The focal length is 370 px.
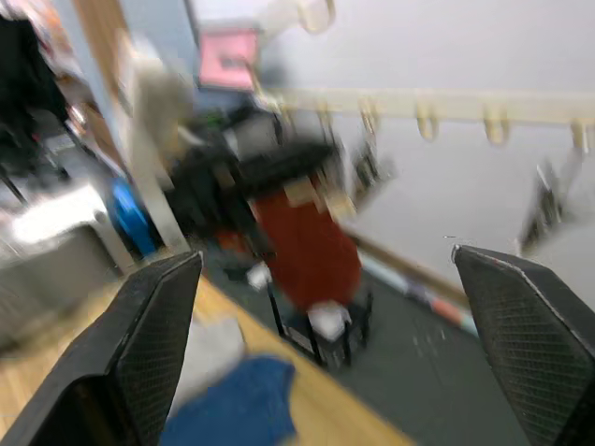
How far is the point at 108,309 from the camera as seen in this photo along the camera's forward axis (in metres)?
0.07

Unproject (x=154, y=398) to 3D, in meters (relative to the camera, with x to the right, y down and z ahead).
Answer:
(-0.027, 0.034, 0.069)

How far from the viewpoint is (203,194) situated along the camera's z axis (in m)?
0.20

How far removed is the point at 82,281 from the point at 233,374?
0.734ft

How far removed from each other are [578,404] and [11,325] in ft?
0.76

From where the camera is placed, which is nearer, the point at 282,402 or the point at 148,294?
the point at 148,294

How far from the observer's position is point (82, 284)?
192 mm

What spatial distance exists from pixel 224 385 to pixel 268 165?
25.3cm

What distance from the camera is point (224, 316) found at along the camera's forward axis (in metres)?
0.43

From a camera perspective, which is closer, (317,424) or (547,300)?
(547,300)

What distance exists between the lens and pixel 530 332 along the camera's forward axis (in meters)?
0.07

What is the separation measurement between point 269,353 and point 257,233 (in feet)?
0.71

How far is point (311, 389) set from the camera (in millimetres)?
356

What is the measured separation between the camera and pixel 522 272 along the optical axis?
0.08m

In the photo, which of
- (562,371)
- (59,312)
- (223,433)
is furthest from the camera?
(223,433)

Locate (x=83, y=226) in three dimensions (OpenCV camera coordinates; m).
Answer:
(-0.106, 0.002, 0.180)

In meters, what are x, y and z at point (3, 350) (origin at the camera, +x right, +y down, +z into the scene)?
(-0.154, 0.067, 0.189)

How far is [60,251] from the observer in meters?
0.18

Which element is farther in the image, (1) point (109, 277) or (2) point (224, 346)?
(2) point (224, 346)

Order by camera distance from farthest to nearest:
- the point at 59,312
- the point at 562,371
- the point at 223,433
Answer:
the point at 223,433 > the point at 59,312 > the point at 562,371

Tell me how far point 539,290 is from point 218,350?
36.3 centimetres

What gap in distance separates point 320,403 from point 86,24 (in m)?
0.46

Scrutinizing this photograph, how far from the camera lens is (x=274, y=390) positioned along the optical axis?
354 millimetres
